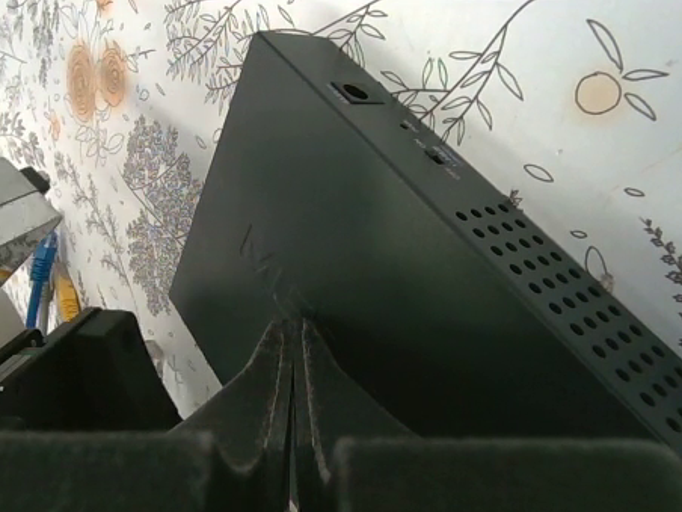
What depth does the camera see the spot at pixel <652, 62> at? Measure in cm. It's 10.8 centimetres away.
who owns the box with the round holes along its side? can't tell from the photo
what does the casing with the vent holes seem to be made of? looks like painted metal
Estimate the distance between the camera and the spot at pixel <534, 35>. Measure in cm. 12.2 centimetres from the camera.
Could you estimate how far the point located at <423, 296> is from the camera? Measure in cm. 11.9 centimetres.
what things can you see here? a dark vented box, a patterned surface, blue and yellow cables, a grey object at the left edge, black gripper parts
